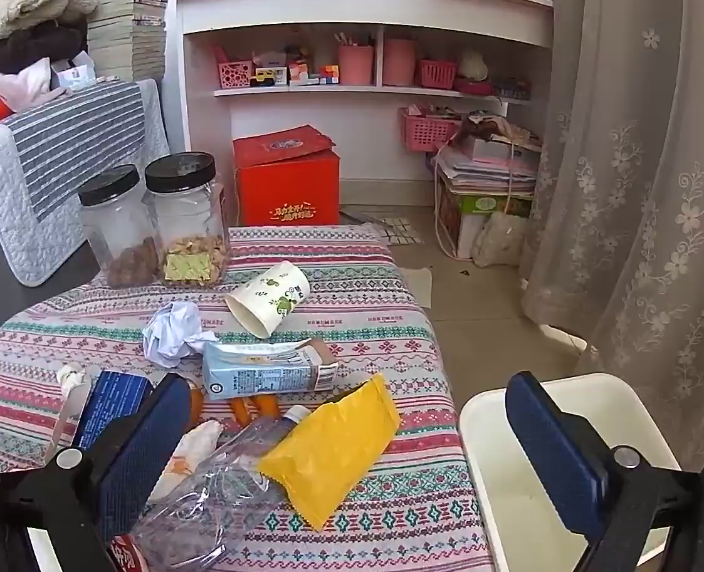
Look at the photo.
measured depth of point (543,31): 27 inches
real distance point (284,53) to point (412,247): 28 inches
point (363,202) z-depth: 54 inches
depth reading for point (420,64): 39 inches
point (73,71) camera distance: 26 inches
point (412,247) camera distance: 45 inches
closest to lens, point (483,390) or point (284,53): point (483,390)
